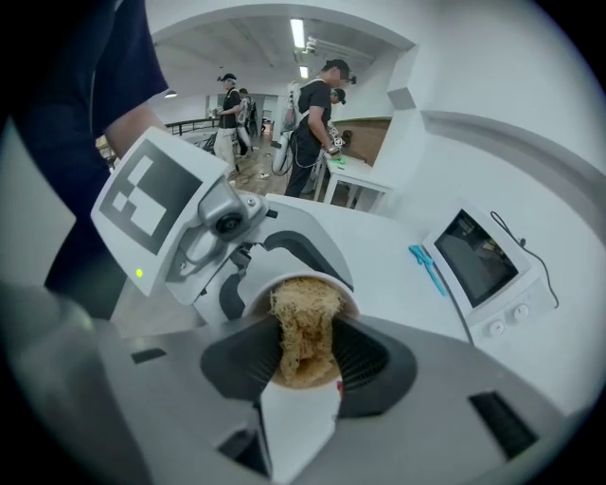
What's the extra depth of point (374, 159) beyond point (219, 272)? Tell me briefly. About 1693 mm.
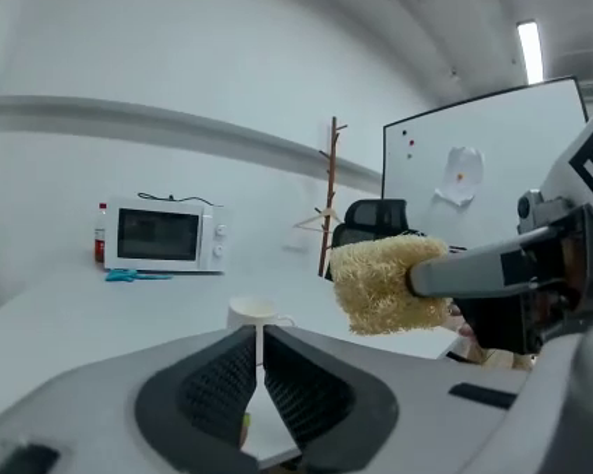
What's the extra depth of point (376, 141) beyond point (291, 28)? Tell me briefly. About 603 mm.
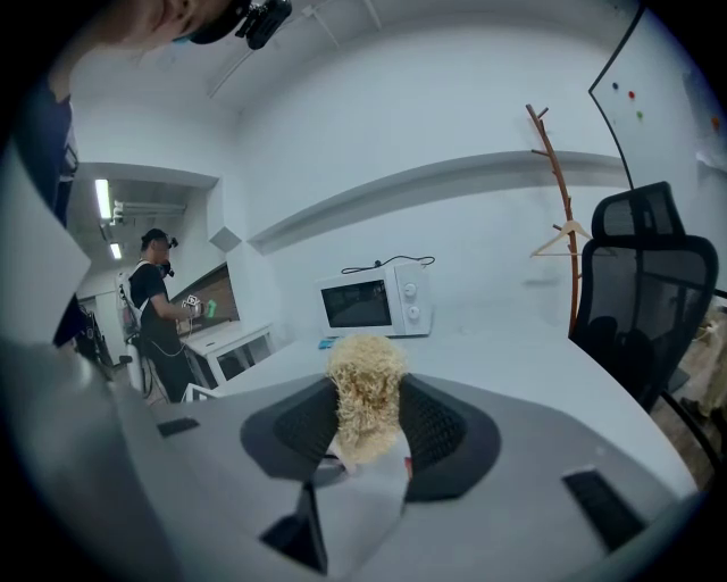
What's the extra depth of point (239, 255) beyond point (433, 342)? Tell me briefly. About 803 mm.
